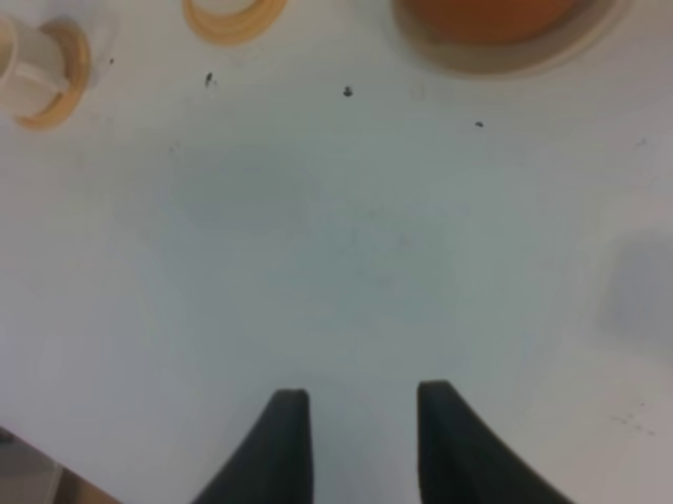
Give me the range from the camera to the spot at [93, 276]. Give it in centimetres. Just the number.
38
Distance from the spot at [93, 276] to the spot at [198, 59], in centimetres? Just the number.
14
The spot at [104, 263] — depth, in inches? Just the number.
15
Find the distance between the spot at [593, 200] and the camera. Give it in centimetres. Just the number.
27
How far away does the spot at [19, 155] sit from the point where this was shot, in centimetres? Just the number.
43
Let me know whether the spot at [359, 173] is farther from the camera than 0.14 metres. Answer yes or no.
yes
